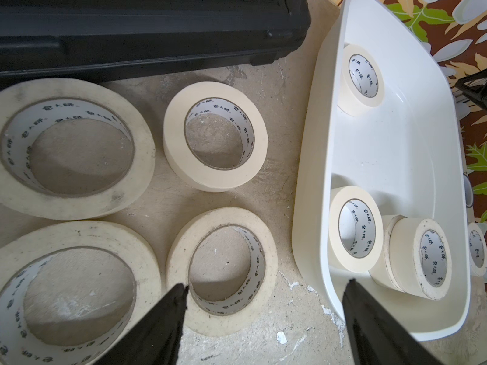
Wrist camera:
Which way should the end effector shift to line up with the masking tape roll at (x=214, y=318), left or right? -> Left
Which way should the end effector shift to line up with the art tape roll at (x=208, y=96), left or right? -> Left
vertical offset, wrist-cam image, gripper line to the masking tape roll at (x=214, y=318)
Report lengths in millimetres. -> Down 109 millimetres
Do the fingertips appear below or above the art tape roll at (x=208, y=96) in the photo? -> Below
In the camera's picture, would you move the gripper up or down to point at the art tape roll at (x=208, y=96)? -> Up
